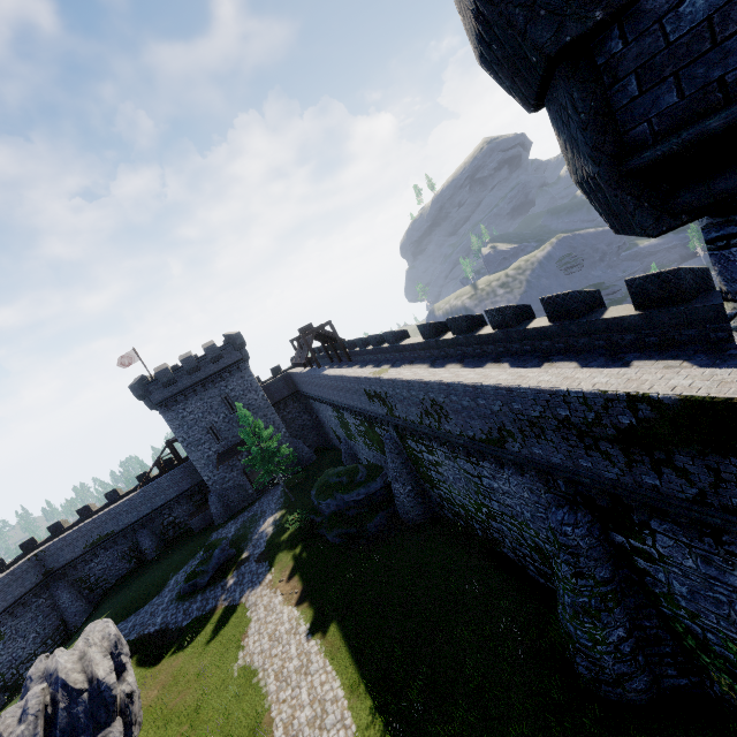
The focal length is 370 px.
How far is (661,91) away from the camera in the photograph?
7.42 ft

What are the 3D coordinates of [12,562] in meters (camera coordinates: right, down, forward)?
(-36.66, 19.96, 37.91)

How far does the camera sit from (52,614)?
3638 cm

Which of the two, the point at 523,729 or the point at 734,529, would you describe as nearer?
the point at 734,529

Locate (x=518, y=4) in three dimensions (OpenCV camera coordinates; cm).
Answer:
(93, -227, 229)

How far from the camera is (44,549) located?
36719 mm

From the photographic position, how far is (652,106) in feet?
7.65

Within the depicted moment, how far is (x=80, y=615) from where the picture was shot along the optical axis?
36719mm

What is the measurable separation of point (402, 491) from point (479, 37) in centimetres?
2297

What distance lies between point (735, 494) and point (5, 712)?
2530 cm

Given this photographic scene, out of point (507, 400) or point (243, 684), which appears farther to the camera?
point (243, 684)

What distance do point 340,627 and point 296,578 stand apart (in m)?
6.37

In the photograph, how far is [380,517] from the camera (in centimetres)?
2480

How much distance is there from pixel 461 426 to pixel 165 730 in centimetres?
1973

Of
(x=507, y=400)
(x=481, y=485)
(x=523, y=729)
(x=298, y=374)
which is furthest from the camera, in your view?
(x=298, y=374)

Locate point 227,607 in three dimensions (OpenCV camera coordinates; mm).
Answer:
(-9516, 16120, 24859)

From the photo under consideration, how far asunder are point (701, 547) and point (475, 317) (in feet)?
38.9

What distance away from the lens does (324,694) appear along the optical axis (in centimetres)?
1573

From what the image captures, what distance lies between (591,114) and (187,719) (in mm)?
25549

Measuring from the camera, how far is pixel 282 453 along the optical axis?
34219 millimetres

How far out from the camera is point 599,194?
9.75 ft

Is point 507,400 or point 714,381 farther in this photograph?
point 507,400

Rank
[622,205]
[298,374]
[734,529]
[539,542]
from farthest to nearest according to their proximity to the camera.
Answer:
[298,374] → [539,542] → [734,529] → [622,205]
